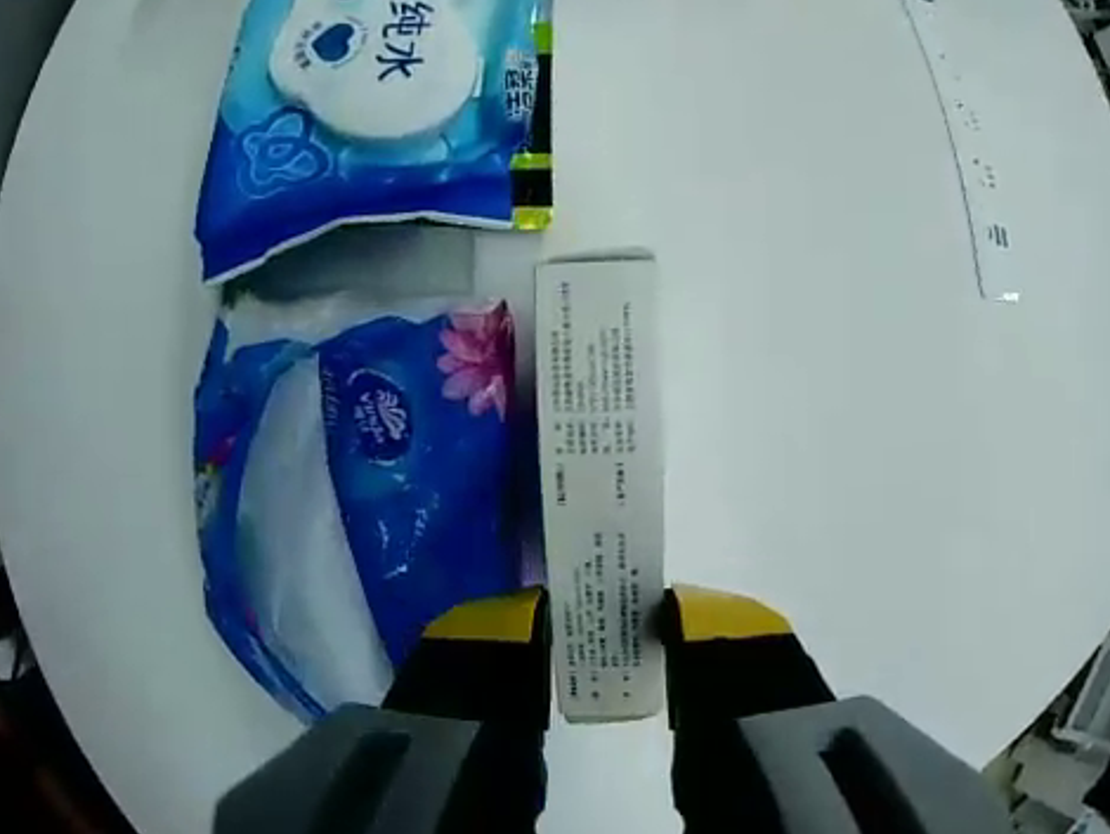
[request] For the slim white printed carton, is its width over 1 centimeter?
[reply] Yes.
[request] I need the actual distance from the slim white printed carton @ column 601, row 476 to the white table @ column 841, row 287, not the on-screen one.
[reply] 15.1 centimeters.
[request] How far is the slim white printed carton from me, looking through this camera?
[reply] 11.1 centimeters.
